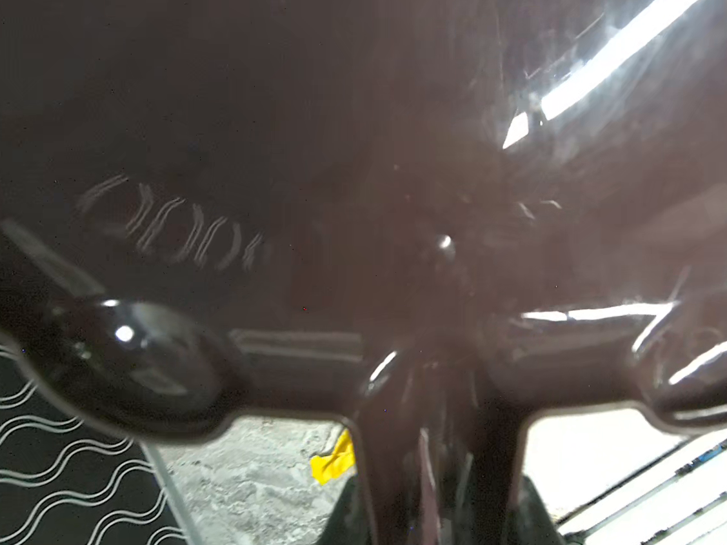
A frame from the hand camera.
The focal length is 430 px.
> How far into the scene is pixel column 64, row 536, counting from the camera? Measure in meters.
0.487 meters.
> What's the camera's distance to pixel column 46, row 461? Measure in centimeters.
51.5 centimeters.
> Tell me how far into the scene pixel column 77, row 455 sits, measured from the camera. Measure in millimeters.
538 millimeters.
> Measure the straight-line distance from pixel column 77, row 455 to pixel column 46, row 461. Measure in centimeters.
2.8 centimeters.
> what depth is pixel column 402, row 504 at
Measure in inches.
2.7 inches.
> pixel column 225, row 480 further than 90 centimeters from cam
No.
